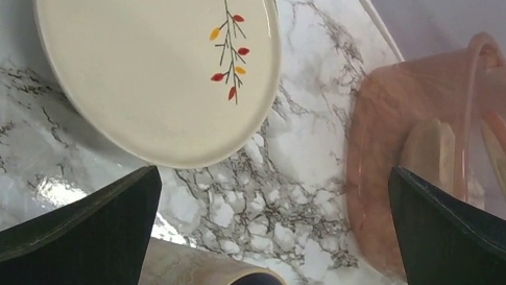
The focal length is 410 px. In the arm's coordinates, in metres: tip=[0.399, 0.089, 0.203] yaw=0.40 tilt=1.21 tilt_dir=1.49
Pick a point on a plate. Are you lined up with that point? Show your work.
Plate: at (157, 7)
Going straight down, the gripper lands at: (62, 173)
Offset right in the image ≈ 0.042 m
Offset up in the image ≈ 0.115 m
Image right, in the arm's axes = (cos(yaw), sin(yaw)) = (cos(0.40), sin(0.40)) = (0.921, 0.389)
Image up, in the arm's axes = (-sin(yaw), cos(yaw)) = (-0.389, 0.921)
Move = offset right × image right + offset up × image up = 0.042 × (0.921, 0.389) + 0.115 × (-0.389, 0.921) = (-0.006, 0.122) m
New position = tip + move = (0.399, 0.089) + (-0.006, 0.122) = (0.393, 0.211) m
Length of the move = √((-0.006)² + 0.122²) = 0.122 m
Lined up (within 0.02 m)? 0.122 ≥ 0.02, so no
